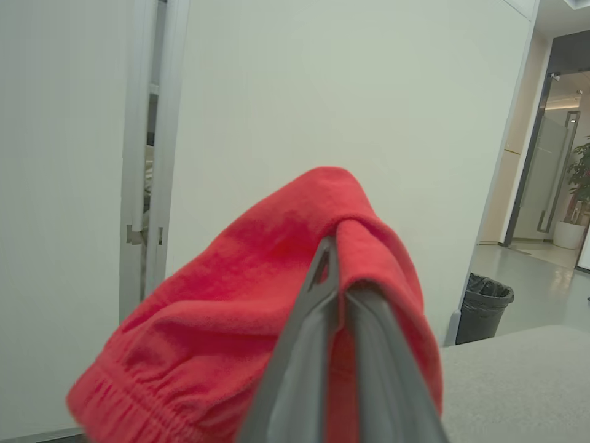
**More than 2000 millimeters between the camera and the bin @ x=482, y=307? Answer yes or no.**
No.

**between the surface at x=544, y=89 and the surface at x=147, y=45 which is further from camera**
The surface at x=544, y=89.

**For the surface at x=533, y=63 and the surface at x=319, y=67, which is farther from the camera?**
The surface at x=533, y=63.

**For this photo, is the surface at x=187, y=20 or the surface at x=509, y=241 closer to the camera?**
The surface at x=187, y=20.

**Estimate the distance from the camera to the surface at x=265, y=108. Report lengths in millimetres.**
639 millimeters.

